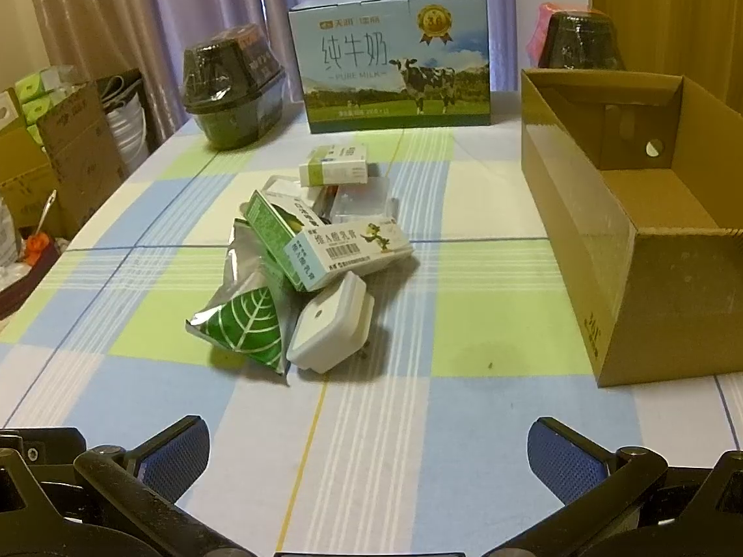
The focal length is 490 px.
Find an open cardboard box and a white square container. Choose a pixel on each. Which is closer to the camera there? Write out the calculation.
Open cardboard box: pixel (694, 244), depth: about 22.8 cm
White square container: pixel (330, 327), depth: about 32.3 cm
Depths: 22.8 < 32.3
Closer: open cardboard box
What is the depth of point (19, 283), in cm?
94.3
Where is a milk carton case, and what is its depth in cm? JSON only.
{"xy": [388, 62], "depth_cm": 62.0}
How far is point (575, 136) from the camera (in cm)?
51.3
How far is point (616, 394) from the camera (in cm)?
30.7
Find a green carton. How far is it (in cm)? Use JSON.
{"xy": [274, 232], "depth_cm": 41.5}
